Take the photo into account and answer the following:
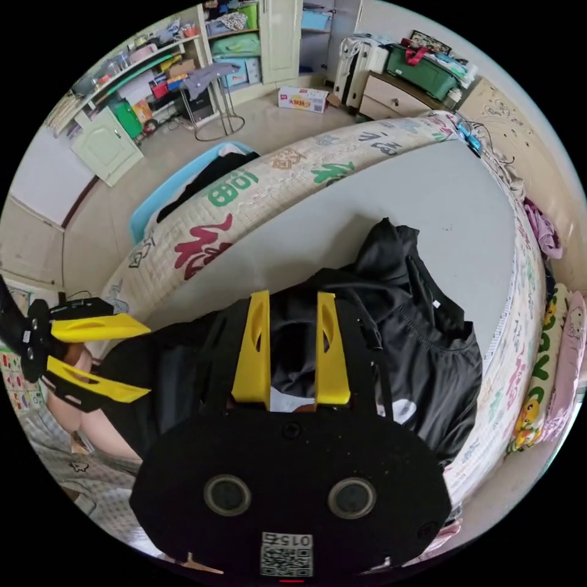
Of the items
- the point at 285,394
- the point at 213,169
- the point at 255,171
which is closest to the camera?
the point at 285,394

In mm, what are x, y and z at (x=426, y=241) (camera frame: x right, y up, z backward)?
(245, 103, -248)

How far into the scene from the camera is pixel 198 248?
265mm

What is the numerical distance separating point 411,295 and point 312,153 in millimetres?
378

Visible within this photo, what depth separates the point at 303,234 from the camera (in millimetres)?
240

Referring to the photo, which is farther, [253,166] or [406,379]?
[253,166]

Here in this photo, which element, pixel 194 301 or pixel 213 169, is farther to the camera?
pixel 213 169

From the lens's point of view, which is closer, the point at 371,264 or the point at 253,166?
the point at 371,264

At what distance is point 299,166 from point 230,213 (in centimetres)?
19.0

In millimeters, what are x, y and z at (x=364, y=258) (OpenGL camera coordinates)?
(103, 56, -228)

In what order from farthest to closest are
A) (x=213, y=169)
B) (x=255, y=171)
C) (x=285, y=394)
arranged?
(x=213, y=169)
(x=255, y=171)
(x=285, y=394)

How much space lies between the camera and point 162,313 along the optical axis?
0.728ft

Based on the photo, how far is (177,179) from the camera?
57.5cm

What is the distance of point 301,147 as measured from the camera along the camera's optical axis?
13.18 inches

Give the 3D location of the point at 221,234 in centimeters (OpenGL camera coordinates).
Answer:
(-11.9, 10.8, -27.1)

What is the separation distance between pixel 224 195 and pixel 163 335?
0.272 m

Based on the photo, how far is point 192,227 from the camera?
0.904 ft

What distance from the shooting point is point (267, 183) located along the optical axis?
300mm

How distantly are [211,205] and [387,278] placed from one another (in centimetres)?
33.1

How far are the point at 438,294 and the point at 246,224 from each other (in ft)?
1.144

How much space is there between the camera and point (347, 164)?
31.6 cm

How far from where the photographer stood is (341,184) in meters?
0.263

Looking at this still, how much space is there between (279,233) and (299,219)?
39 mm
